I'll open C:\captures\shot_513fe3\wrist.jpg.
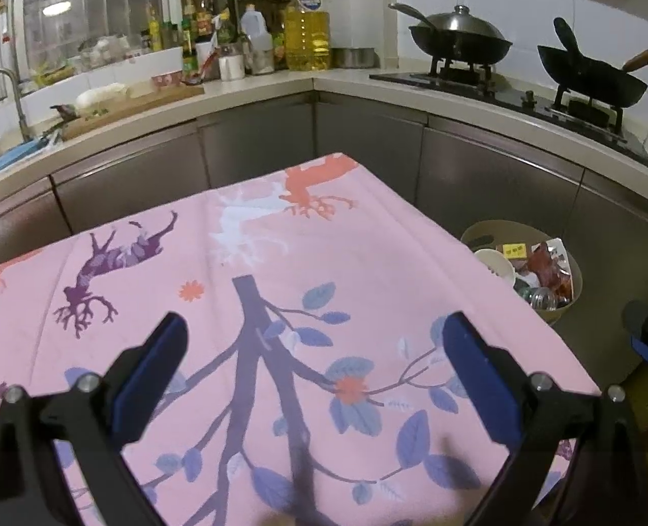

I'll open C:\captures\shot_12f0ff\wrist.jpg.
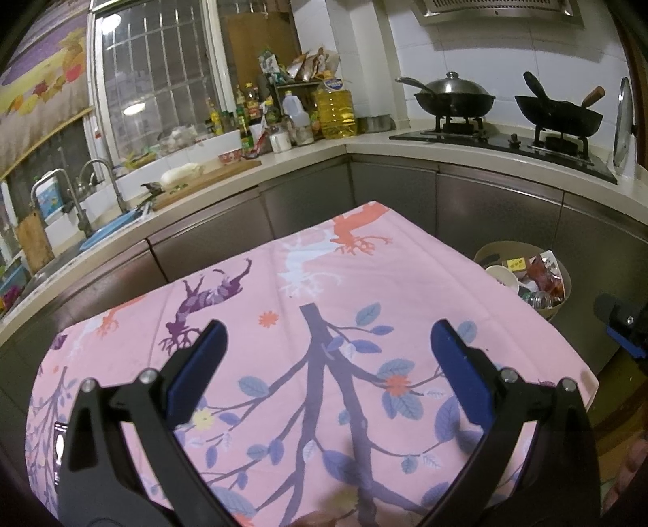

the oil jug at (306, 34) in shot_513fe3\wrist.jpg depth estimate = 87.7 centimeters
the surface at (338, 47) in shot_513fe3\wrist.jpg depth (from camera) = 105.9 centimeters
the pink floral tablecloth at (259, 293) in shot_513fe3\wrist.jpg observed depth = 33.0 centimeters
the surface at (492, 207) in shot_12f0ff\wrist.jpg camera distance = 54.7 centimeters
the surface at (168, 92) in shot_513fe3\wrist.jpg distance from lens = 68.3 centimeters
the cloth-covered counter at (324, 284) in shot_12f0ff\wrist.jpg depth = 39.4 centimeters
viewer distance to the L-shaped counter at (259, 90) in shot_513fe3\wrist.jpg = 71.6 centimeters
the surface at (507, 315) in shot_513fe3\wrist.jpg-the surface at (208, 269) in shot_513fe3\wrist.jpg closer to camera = the surface at (507, 315) in shot_513fe3\wrist.jpg
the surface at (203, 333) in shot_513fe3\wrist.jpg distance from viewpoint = 28.9 centimeters
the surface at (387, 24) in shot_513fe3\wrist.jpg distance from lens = 96.3 centimeters
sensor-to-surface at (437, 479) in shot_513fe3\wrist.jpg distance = 18.7 centimeters
